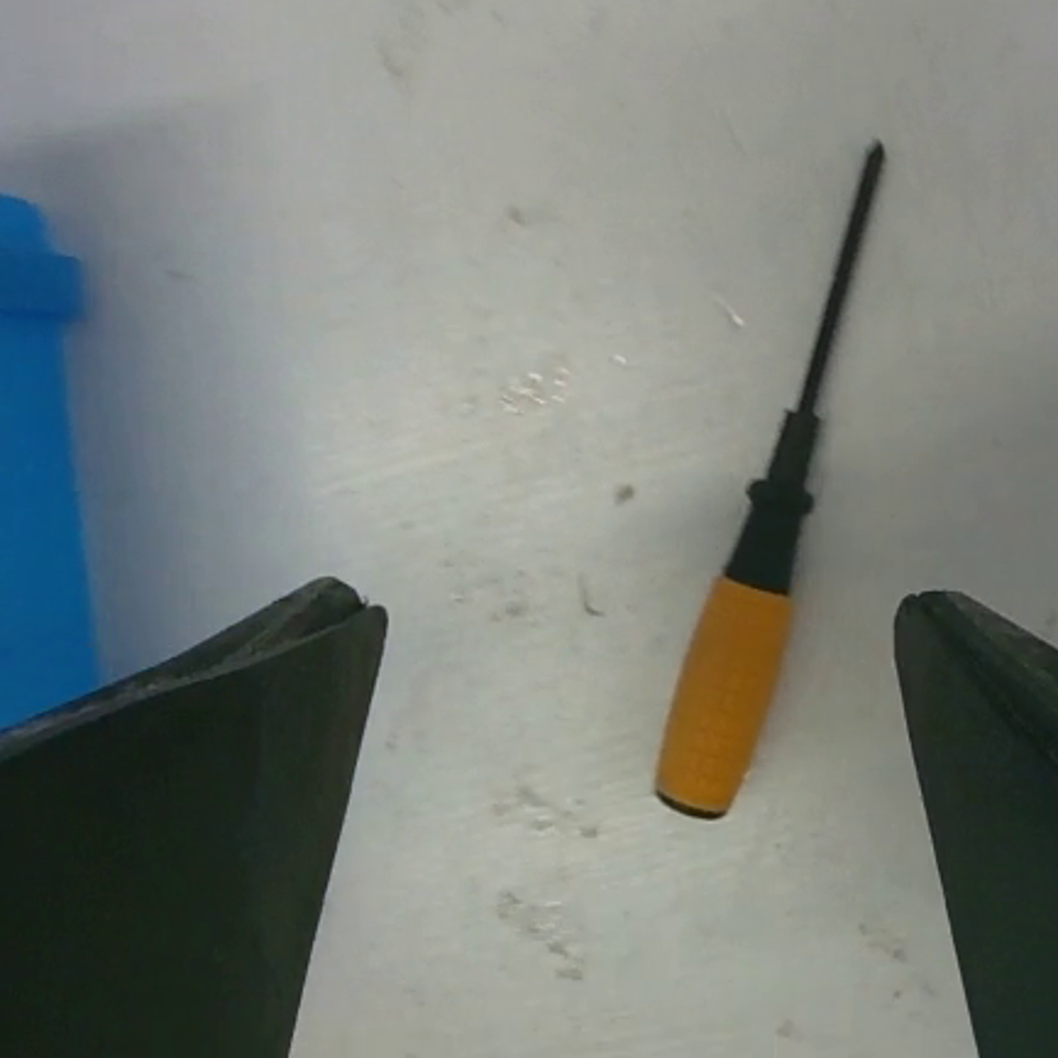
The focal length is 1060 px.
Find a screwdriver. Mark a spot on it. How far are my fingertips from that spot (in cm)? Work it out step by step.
Where the fingertips would meet: at (630, 600), depth ≈ 14.9 cm
Screwdriver: at (741, 629), depth ≈ 24.2 cm
Ahead = object depth - fingertip depth = 24.2 - 14.9 = 9.3 cm
Right of the fingertips ≈ 2.4 cm
Down from the fingertips ≈ 1.8 cm
Straight-line distance = sqrt(ahead^2 + right^2 + down^2) = sqrt(9.3^2 + 2.4^2 + 1.8^2) = 9.8 cm
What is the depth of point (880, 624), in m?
0.255
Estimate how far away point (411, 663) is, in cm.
27.3
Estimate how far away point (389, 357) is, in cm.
26.9
